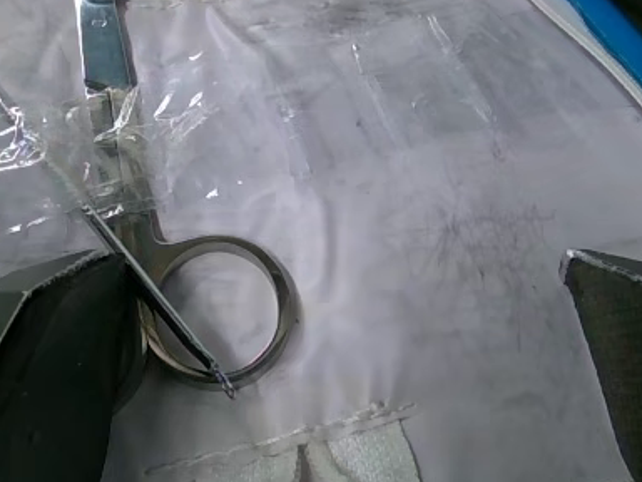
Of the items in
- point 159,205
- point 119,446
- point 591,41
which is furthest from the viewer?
point 591,41

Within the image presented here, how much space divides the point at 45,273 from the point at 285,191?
45 mm

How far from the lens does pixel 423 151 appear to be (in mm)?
118

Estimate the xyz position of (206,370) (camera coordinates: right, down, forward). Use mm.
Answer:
(-17, 19, 96)

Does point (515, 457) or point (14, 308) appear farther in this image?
point (515, 457)

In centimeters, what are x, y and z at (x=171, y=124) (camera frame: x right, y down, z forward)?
(-2.8, -2.2, 12.0)

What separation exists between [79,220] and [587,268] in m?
0.081

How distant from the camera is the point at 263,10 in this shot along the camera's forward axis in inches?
5.63

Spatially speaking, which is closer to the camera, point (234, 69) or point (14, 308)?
point (14, 308)

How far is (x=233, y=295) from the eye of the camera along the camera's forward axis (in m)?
0.104

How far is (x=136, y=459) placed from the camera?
0.088 m

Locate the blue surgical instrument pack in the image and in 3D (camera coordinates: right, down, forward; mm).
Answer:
[612, 54], at (58, -38, 134)

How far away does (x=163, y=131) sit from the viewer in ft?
0.391

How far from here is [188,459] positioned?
0.290 ft

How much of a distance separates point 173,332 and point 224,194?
2.8 cm

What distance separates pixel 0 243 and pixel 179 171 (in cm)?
3.2

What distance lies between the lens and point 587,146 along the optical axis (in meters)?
0.120

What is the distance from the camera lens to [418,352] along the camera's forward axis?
3.85 inches
